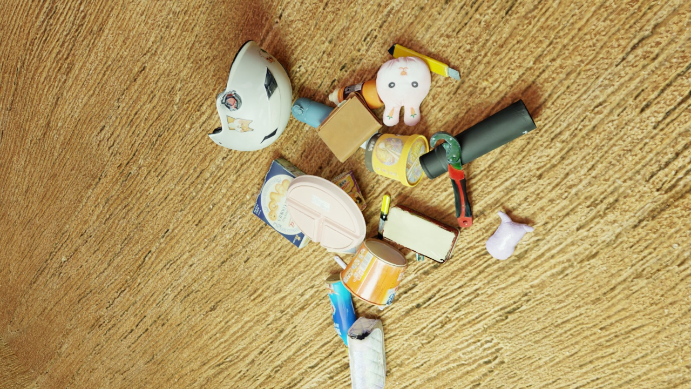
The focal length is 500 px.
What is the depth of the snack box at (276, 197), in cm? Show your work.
Edges: (283, 158), (283, 237)
True span across the view ≈ 21.4 cm
Apparent span = 237 − 158 = 79 px
Distance from the camera = focal length × true span ÷ apparent span = 500 × 21.4 ÷ 79 = 135.4 cm
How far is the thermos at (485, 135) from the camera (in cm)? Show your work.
Edges: (423, 169), (529, 112)
True span across the view ≈ 25.8 cm
Apparent span = √((529 − 423)² + (169 − 112)²) = 120 px
Distance from the camera = focal length × true span ÷ apparent span = 500 × 25.8 ÷ 120 = 107.5 cm
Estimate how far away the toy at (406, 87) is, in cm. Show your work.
Edges: (408, 56), (408, 125)
True span across the view ≈ 15.4 cm
Apparent span = 125 − 56 = 69 px
Distance from the camera = focal length × true span ÷ apparent span = 500 × 15.4 ÷ 69 = 111.6 cm
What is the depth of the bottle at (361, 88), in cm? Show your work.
Edges: (329, 99), (376, 87)
True span across the view ≈ 11.6 cm
Apparent span = √((376 − 329)² + (99 − 87)²) = 49 px
Distance from the camera = focal length × true span ÷ apparent span = 500 × 11.6 ÷ 49 = 118.4 cm
